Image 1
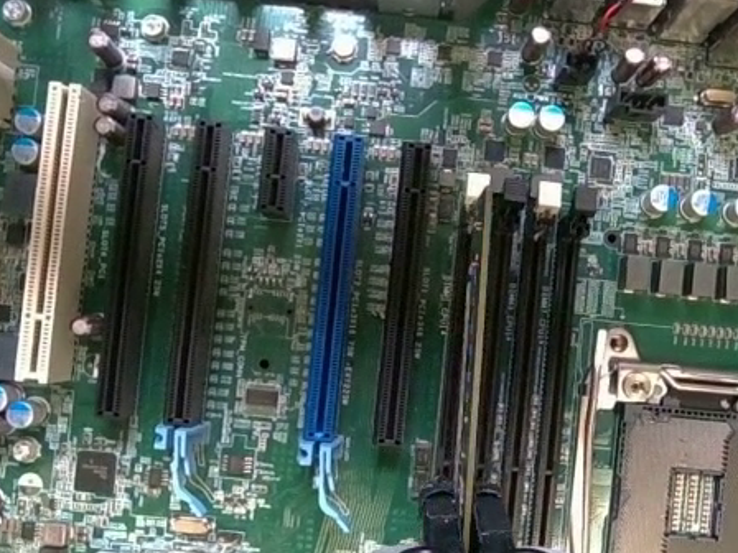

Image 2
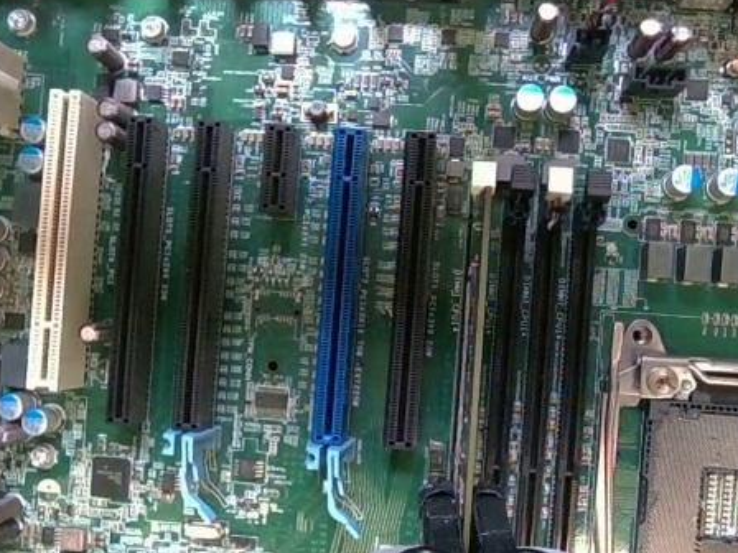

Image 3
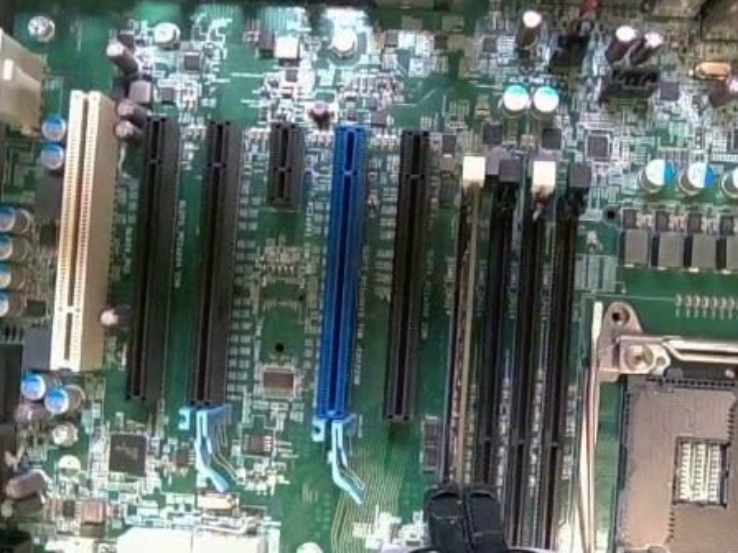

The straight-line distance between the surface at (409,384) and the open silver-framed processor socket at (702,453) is 3.7 inches.
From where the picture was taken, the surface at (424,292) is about 8.1 inches away.
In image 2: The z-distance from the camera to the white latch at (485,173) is 6.8 inches.
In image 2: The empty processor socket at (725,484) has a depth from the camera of 6.9 inches.
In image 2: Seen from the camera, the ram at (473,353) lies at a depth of 7.2 inches.
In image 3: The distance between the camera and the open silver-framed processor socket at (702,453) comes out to 7.5 inches.
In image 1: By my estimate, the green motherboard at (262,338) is 7.8 inches from the camera.
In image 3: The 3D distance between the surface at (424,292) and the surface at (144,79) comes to 4.5 inches.
